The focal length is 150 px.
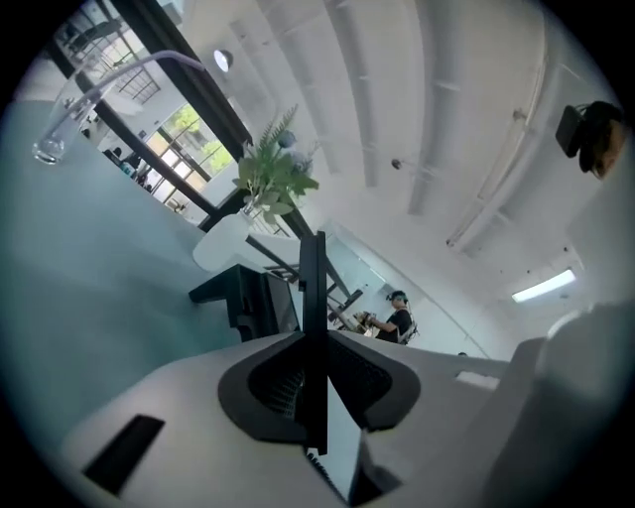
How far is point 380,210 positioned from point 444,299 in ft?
8.692

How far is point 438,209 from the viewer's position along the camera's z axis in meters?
2.672

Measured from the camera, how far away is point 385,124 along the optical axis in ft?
7.533

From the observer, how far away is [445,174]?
2.005 metres

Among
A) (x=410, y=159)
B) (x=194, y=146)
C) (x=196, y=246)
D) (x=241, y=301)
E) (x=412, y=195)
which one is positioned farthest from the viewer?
(x=194, y=146)

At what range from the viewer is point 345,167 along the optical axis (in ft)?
13.809

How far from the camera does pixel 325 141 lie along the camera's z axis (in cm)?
380.9

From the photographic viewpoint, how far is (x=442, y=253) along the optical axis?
9.338 ft

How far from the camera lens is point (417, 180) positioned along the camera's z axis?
2.476 m

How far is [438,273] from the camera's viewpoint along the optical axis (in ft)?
8.998

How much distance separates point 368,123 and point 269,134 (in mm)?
3742

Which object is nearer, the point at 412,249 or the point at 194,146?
the point at 412,249

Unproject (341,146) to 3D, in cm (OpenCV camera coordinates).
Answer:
(66.9, -298.8, 359.1)

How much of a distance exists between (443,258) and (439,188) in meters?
1.548

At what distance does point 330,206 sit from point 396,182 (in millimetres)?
1993

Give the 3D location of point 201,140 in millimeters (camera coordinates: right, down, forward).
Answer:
(-4247, -4183, 3863)

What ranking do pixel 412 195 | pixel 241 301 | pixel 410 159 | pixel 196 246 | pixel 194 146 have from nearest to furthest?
1. pixel 241 301
2. pixel 196 246
3. pixel 410 159
4. pixel 412 195
5. pixel 194 146

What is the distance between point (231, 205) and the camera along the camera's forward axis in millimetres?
444

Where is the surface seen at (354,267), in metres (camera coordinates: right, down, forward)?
(1.312, 0.475, 5.185)

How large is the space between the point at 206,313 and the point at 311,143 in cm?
545.1

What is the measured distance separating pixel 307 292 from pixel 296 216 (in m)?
0.558

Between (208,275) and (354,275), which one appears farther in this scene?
(354,275)
